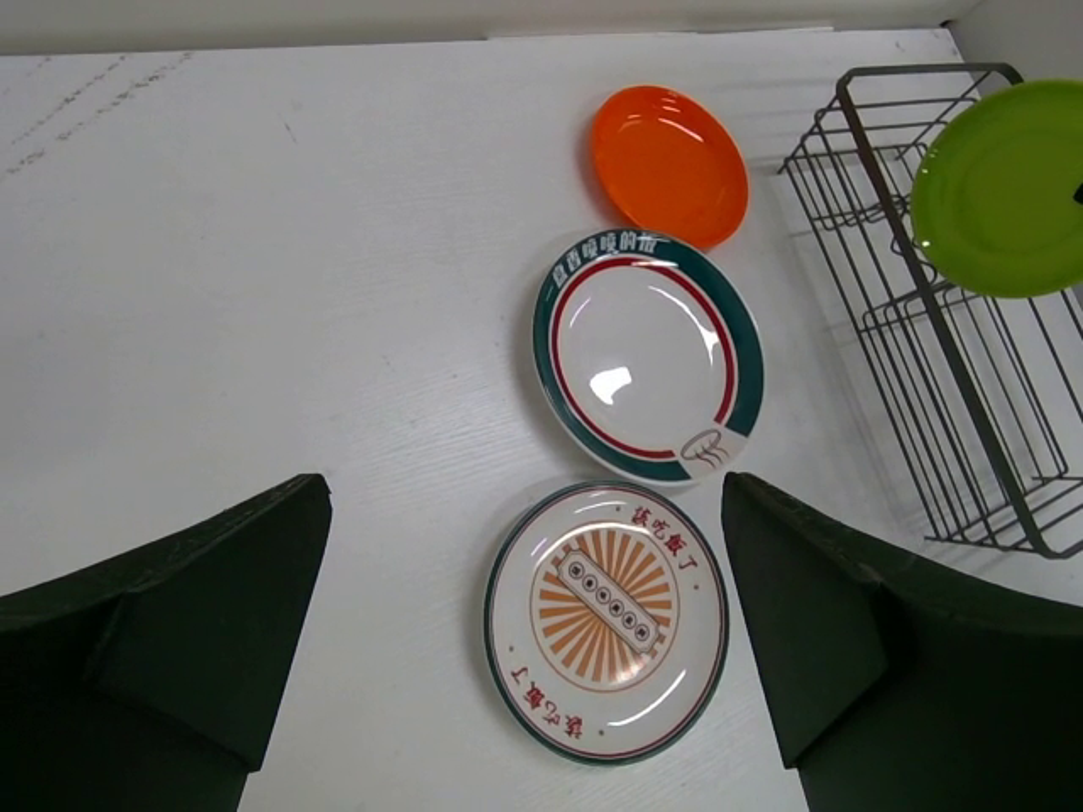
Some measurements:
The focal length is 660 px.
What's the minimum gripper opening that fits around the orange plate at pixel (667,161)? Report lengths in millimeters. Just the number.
149
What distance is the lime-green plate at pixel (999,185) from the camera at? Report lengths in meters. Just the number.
0.489
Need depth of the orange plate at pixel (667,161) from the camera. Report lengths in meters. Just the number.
0.559
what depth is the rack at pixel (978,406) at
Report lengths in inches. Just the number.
19.2
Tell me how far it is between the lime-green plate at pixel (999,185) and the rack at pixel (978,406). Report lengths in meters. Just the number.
0.167
